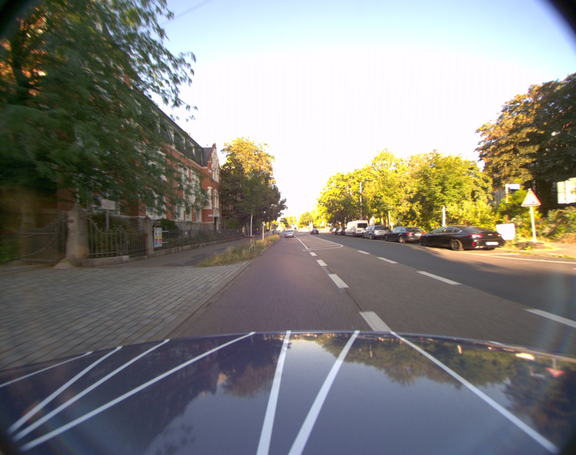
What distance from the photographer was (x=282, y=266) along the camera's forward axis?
28.0 feet

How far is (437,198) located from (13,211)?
84.8 ft

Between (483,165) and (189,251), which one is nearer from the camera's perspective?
(189,251)

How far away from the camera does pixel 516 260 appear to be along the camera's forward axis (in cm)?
772

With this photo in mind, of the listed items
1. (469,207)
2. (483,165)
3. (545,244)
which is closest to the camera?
(545,244)

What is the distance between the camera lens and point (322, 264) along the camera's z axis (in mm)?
7963

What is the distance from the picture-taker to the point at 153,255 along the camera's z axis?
9923 millimetres

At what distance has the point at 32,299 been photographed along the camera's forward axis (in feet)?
15.0

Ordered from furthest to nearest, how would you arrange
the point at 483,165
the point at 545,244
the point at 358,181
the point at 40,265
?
the point at 358,181, the point at 483,165, the point at 545,244, the point at 40,265

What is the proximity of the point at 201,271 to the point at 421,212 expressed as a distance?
31.6 m

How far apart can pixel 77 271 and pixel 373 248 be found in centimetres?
1388

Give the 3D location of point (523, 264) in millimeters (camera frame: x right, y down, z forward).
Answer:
(8138, 1197, 7033)

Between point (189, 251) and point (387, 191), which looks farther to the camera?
point (387, 191)

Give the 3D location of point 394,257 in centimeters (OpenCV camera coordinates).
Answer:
(475, 123, 908)

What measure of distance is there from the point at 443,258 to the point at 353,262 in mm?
3862

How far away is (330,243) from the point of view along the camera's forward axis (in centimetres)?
1659

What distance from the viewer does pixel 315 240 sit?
21407 millimetres

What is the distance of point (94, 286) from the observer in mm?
5664

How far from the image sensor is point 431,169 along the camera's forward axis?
1482 cm

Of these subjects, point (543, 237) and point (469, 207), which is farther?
point (469, 207)

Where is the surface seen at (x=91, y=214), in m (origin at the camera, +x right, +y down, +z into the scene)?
(-11.17, -0.84, 11.42)

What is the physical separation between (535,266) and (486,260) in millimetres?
1302

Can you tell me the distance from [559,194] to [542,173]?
58.9 feet
